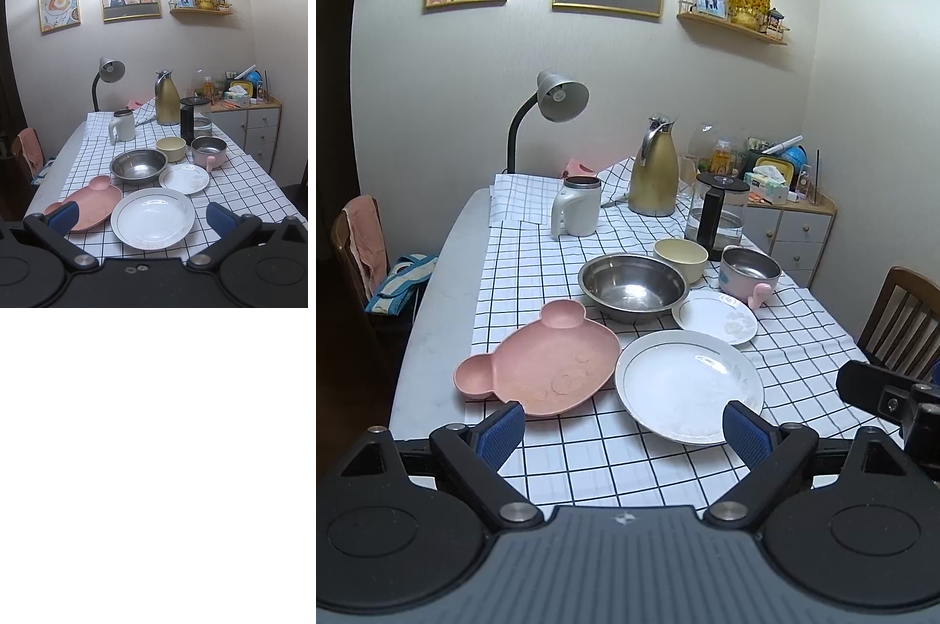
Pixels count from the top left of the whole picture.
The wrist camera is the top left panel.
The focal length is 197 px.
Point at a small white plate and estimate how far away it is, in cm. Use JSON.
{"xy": [184, 179], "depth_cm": 60.8}
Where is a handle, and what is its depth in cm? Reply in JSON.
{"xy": [210, 164], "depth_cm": 57.7}
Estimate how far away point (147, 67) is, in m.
1.258
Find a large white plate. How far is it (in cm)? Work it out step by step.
Pixel: (153, 216)
Edge pixels: (111, 226), (195, 211)
Span in pixels = √((195 − 111)² + (226 − 211)²) = 85 px
Physical span ≈ 20.3 cm
Depth = focal length × physical span ÷ span in pixels = 197 × 20.3 ÷ 85 = 47.0 cm
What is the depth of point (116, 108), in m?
1.380
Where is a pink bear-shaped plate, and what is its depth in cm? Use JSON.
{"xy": [92, 206], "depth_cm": 54.0}
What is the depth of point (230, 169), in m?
0.620
